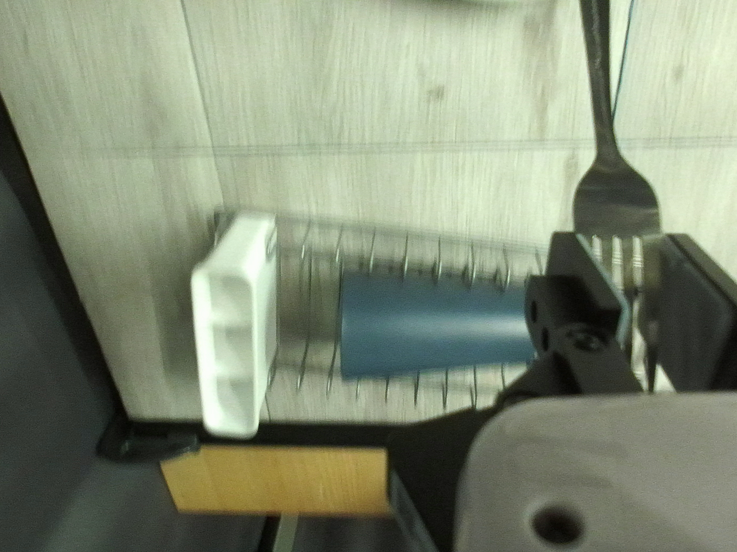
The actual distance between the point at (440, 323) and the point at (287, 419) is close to 25.8 centimeters.
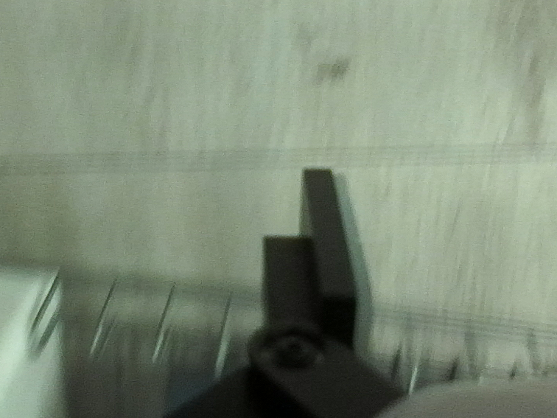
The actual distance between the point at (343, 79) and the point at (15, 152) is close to 14.7 centimeters.
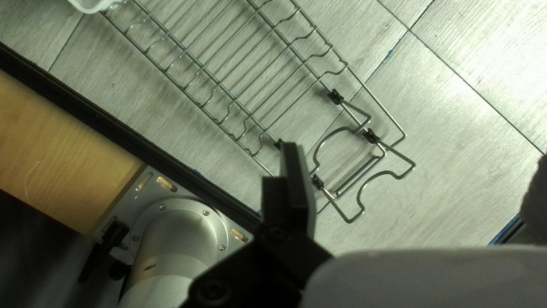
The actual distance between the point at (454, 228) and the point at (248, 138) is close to 32.5 centimeters.
